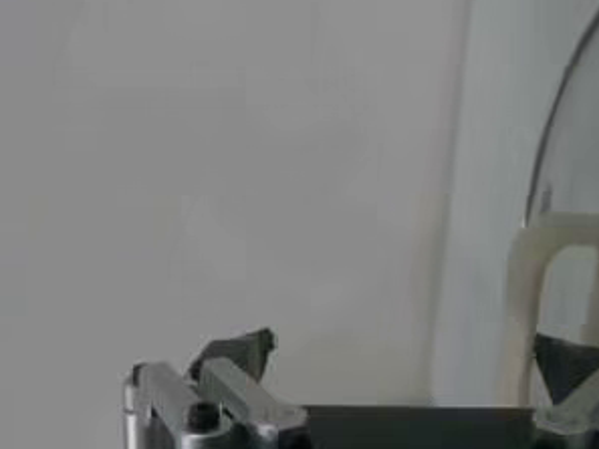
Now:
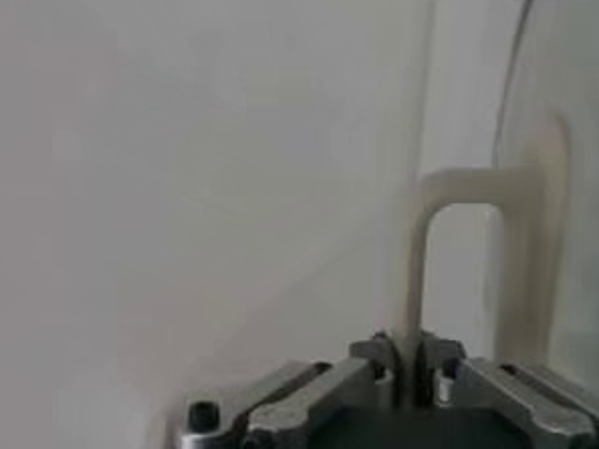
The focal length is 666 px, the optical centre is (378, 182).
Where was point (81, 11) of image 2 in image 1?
[108, 65]
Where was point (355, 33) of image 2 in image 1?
[377, 84]
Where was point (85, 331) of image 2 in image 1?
[108, 376]
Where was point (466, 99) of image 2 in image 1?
[489, 155]
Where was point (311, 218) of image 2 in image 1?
[332, 265]
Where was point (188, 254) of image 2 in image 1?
[210, 301]
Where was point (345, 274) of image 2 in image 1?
[366, 319]
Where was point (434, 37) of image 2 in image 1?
[455, 88]
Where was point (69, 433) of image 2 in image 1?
out of view
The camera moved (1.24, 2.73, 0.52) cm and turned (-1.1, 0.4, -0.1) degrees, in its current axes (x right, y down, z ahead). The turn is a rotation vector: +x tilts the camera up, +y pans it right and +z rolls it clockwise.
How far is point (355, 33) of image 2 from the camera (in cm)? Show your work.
Same point in image 1: (377, 84)
Lens distortion: small
Corrected for the turn = (377, 84) rotated by (1.1, -0.4, 0.1) degrees = (373, 71)
Shift in y = 71 - 33 = 38 px
Pixels from centre = 71 - 182 = -111 px
Depth = (focal length * move down - pixels from centre * move ahead) / shift = (666 * 2.73 - (-111) * 0.52) / 38 = (1818.18 - (-57.72)) / 38 = 1875.9 / 38 = 49.4 cm
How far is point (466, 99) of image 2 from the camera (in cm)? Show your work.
Same point in image 1: (489, 155)
Lens distortion: small
Corrected for the turn = (489, 155) rotated by (1.1, -0.4, 0.1) degrees = (484, 142)
Shift in y = 142 - 99 = 43 px
Pixels from centre = 142 - 182 = -40 px
Depth = (focal length * move down - pixels from centre * move ahead) / shift = (666 * 2.73 - (-40) * 0.52) / 43 = (1818.18 - (-20.8)) / 43 = 1838.98 / 43 = 42.8 cm
